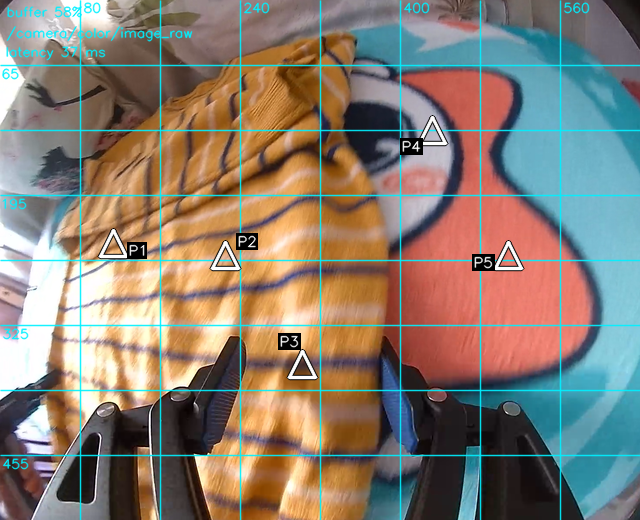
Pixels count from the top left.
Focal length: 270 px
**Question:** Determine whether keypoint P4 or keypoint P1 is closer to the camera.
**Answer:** Keypoint P4.

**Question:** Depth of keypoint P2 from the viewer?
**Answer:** Around 15.2 centimetres.

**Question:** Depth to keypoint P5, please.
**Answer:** Around 11.4 centimetres.

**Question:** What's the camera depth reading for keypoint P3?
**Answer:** Around 10.7 centimetres.

